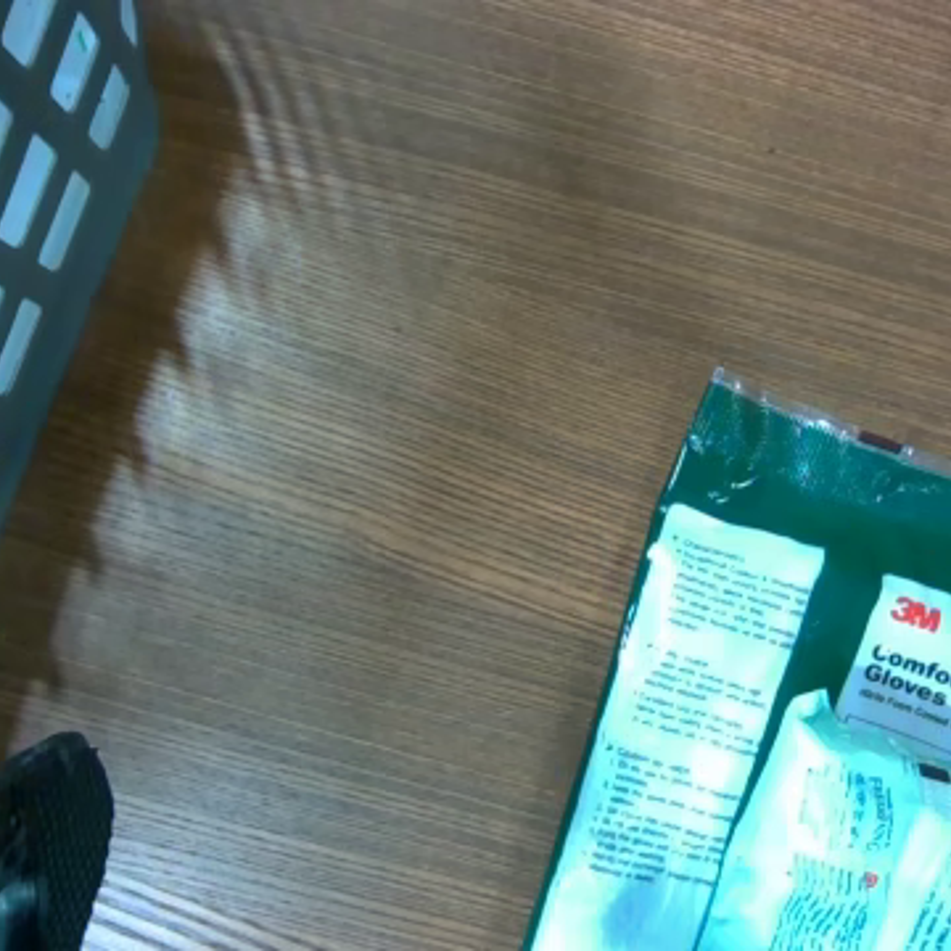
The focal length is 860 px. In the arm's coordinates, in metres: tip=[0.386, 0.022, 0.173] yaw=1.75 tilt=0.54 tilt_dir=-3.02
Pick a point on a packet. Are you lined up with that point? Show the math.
Packet: pixel (851, 593)
Going straight down, the gripper lands at: (532, 629)
Gap right in the image ≈ 0.101 m
Gap up in the image ≈ 0.014 m
Image right, in the arm's axes = (cos(yaw), sin(yaw)) = (cos(1.75), sin(1.75)) = (-0.178, 0.984)
Image up, in the arm's axes = (-sin(yaw), cos(yaw)) = (-0.984, -0.178)
Move = gap right × image right + gap up × image up = 0.101 × (-0.178, 0.984) + 0.014 × (-0.984, -0.178) = (-0.032, 0.097) m
New position = tip + move = (0.386, 0.022) + (-0.032, 0.097) = (0.354, 0.119) m
Length of the move = √((-0.032)² + 0.097²) = 0.102 m
Lined up (within 0.02 m)? 0.102 ≥ 0.02, so no
